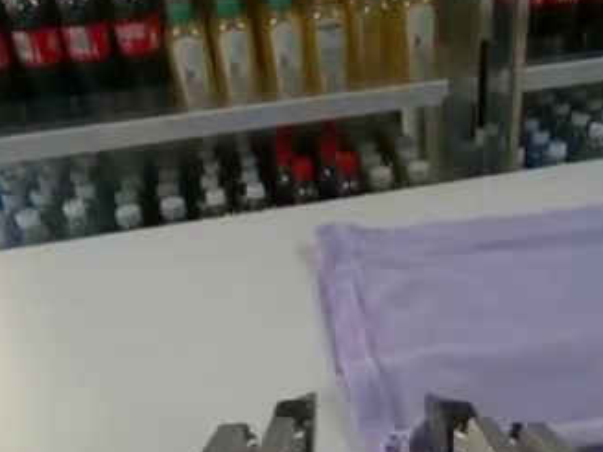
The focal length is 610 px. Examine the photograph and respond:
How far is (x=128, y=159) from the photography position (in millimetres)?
1187

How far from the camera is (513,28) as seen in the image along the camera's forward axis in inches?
33.99

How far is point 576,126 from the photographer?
3.762 ft

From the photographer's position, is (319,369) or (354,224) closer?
(319,369)

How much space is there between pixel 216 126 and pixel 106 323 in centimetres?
63.2

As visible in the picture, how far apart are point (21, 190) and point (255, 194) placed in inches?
17.17

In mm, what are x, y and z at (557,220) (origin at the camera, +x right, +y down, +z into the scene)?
(184, -4, 426)

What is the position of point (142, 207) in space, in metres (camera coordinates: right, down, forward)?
(-0.273, -0.030, 1.075)

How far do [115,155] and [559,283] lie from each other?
97.9 cm

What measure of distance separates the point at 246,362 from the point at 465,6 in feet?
2.505

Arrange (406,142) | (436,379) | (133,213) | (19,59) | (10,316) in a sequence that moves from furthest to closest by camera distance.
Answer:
1. (406,142)
2. (133,213)
3. (19,59)
4. (10,316)
5. (436,379)

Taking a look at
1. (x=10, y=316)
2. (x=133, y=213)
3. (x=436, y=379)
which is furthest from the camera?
(x=133, y=213)

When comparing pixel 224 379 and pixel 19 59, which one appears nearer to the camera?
pixel 224 379

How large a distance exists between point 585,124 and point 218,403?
3.435 feet

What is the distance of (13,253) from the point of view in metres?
0.461

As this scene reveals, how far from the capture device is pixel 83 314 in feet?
1.262

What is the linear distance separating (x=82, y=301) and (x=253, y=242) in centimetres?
12.2

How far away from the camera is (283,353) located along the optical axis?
33.5 centimetres

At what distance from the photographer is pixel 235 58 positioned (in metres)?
0.947

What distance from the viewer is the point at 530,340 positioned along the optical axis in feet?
1.061

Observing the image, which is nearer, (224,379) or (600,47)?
(224,379)

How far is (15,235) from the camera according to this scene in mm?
1022

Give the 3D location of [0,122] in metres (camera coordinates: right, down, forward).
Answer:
(-0.447, -0.152, 0.941)
